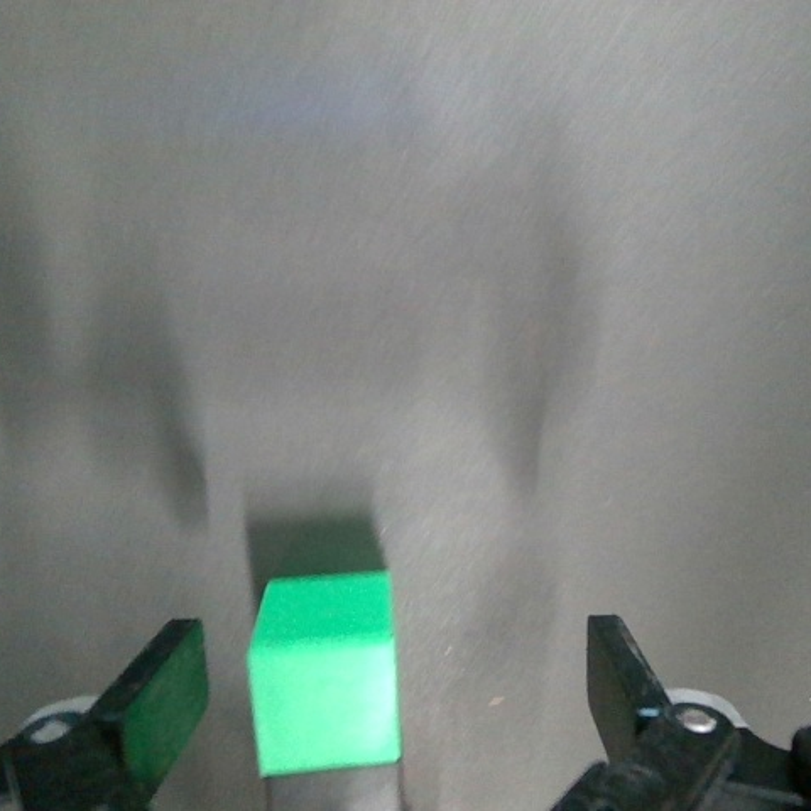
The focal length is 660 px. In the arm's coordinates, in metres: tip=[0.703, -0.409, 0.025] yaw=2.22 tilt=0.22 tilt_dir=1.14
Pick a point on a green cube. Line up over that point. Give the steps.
Green cube: pixel (325, 693)
Where the gripper would land: (398, 660)
Offset right in the image ≈ -0.018 m
Offset up in the image ≈ -0.004 m
Image right, in the arm's axes = (cos(yaw), sin(yaw)) = (cos(2.22), sin(2.22)) = (-0.605, 0.797)
Image up, in the arm's axes = (-sin(yaw), cos(yaw)) = (-0.797, -0.605)
Move = offset right * image right + offset up * image up = -0.018 * (-0.605, 0.797) + (-0.004) * (-0.797, -0.605) = (0.014, -0.012) m
New position = tip + move = (0.703, -0.409) + (0.014, -0.012) = (0.717, -0.421) m
Length of the move = sqrt(0.014^2 + (-0.012)^2) = 0.018 m
Lined up to begin with (within 0.02 m)? 0.018 < 0.02, so yes
